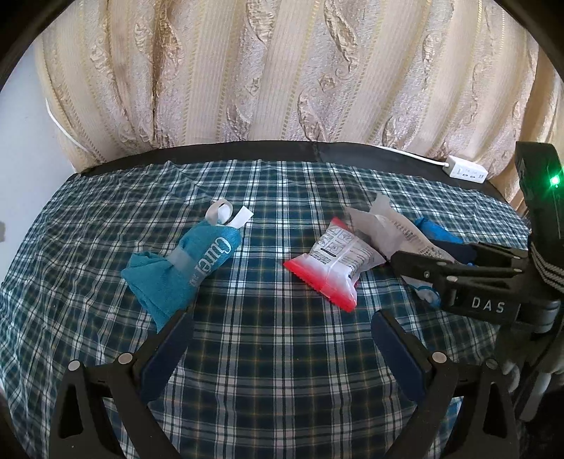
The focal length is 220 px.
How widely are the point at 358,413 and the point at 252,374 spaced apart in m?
0.08

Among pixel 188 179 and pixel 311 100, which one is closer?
pixel 188 179

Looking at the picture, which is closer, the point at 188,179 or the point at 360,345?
the point at 360,345

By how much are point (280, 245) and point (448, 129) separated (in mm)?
457

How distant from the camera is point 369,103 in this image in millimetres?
299

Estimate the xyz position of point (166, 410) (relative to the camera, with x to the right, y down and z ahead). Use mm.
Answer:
(-81, 111, 103)

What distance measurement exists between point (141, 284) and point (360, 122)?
0.41 meters

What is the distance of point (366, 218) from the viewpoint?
0.19 m

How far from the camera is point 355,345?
5.73 inches

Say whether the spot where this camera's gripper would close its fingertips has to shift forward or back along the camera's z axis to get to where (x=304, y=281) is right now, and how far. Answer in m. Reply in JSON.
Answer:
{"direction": "forward", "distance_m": 0.051}

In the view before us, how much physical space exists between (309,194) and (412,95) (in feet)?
0.96

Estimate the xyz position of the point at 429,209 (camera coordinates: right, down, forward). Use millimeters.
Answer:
(216, -58, 268)

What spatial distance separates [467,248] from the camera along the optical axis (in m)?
0.15

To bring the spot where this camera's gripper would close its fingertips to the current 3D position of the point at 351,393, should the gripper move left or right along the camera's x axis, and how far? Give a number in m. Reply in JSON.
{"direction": "right", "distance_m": 0.047}

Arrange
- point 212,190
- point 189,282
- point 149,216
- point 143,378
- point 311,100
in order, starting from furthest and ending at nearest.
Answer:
point 311,100
point 212,190
point 149,216
point 189,282
point 143,378

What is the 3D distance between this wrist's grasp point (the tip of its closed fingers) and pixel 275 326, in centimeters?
3.4

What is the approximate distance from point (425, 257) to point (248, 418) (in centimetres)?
16.3

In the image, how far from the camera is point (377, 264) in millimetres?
179

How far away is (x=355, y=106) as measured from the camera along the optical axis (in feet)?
1.01

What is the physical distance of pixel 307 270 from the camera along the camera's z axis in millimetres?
171

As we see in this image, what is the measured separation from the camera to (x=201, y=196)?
245 mm

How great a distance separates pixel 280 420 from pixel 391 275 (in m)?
0.16

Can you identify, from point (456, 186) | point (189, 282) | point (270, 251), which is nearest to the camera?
point (189, 282)

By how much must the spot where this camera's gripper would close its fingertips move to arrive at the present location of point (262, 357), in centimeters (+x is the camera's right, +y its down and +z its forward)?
(-1.4, 4.1, 0.8)

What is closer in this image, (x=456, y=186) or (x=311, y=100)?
(x=311, y=100)

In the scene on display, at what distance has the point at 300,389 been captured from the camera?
12.3 cm

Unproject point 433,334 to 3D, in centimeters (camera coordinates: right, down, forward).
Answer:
(13.1, 7.6, 14.8)
